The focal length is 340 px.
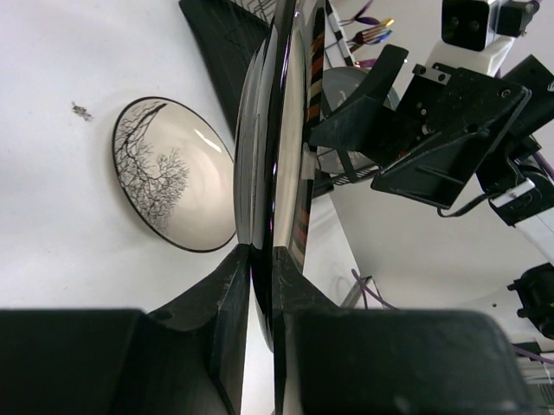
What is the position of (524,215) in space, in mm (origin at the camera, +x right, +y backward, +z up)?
(270, -361, -3)

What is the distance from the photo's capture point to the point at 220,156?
20.21 inches

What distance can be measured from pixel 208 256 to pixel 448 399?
1.436ft

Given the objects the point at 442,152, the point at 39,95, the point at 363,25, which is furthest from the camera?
the point at 363,25

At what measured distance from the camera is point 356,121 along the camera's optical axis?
0.299 m

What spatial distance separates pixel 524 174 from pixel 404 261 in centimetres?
65.0

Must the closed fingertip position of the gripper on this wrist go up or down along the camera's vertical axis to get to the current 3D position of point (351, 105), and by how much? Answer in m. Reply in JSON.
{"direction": "up", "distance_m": 0.108}

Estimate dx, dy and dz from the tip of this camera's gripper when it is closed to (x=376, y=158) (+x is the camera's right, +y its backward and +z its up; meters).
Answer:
(0.102, -0.168, 0.068)

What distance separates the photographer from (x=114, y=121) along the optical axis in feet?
1.290

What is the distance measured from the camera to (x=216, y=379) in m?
0.065

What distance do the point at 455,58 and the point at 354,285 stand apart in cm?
64.8

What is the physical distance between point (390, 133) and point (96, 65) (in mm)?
344

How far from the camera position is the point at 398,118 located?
30.7cm

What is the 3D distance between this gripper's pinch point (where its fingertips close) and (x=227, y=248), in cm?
34.6

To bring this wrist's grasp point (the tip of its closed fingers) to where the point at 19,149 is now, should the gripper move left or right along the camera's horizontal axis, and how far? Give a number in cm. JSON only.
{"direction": "left", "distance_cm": 22.0}

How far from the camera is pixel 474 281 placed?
88.0cm

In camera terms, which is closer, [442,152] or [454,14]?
[442,152]

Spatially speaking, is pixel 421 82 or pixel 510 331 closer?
pixel 421 82

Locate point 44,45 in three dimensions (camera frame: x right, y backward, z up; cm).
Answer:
(-23.9, -34.9, 17.5)

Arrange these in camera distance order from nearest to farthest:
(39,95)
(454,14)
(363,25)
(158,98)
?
(454,14) < (39,95) < (158,98) < (363,25)

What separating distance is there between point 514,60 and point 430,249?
0.478 metres

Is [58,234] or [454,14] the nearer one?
[454,14]

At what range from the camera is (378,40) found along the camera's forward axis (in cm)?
71.4

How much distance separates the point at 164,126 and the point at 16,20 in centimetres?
17.7

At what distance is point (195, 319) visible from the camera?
7.0cm

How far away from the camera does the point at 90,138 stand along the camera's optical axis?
0.359 m

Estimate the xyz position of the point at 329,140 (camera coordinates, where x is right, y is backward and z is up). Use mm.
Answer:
(49, -296, 63)
